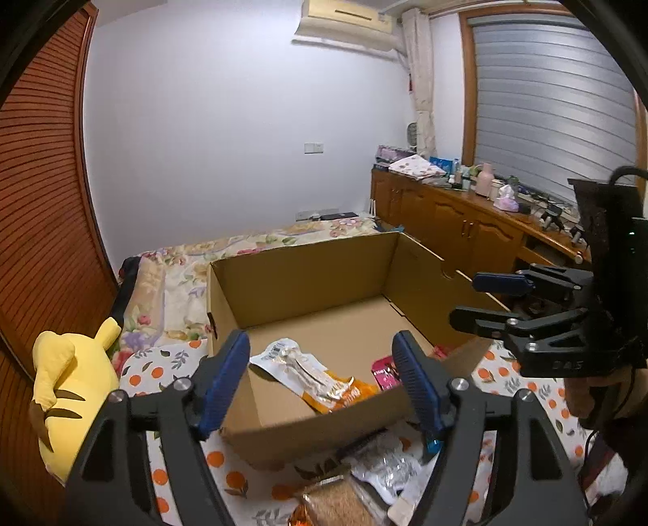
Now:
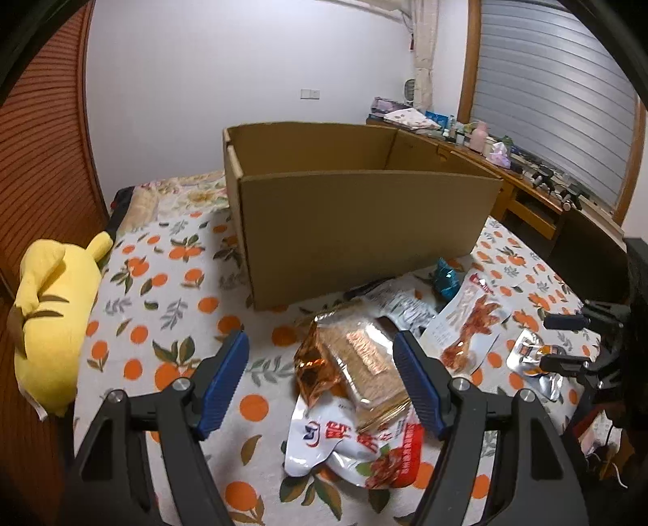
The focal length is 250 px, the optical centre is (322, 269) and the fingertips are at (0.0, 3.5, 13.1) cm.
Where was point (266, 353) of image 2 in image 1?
[267, 505]
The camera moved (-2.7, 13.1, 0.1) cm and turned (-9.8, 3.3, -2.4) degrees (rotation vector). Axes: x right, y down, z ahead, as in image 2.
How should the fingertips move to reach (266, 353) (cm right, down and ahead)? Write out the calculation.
Same point in image 1: (267, 505)
Lens distortion: too large to triangulate
Depth by eye ≈ 18.4 cm
Right of the camera ≈ -4.4 cm
Down from the camera ≈ 6.6 cm
Offset = (right, down, depth) - fingertips = (-4.4, 6.6, 18.4) - (0.0, 3.5, 13.1) = (-4.4, 3.1, 5.3) cm
Would the fingertips close on that exact spot? no
